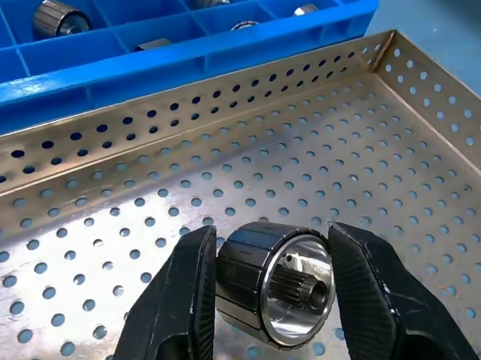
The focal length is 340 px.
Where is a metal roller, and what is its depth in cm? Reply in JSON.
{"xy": [286, 274], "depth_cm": 9.7}
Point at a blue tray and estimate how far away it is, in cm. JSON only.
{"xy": [19, 82], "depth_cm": 16.0}
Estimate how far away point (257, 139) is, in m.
0.24
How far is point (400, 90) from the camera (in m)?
0.28
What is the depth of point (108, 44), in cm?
22.2
